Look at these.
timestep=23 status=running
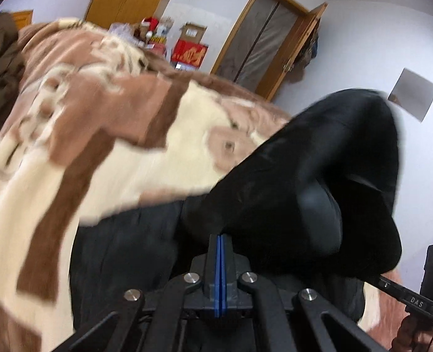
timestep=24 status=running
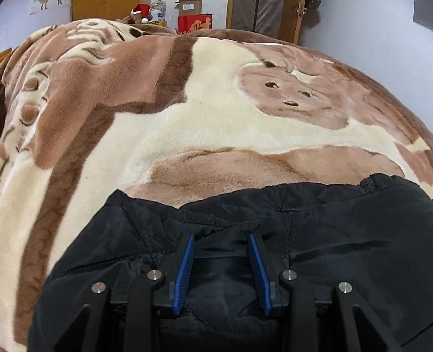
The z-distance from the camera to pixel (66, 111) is 240mm.
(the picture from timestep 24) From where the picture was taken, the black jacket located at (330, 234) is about 125mm away.
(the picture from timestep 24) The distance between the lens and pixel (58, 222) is 143mm.
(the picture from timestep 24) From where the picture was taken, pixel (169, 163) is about 201mm away.
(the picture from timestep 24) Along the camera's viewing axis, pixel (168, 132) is 229mm out.
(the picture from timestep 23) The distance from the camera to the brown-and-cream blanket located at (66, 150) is 291mm.
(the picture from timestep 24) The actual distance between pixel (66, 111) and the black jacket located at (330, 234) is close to 399mm.
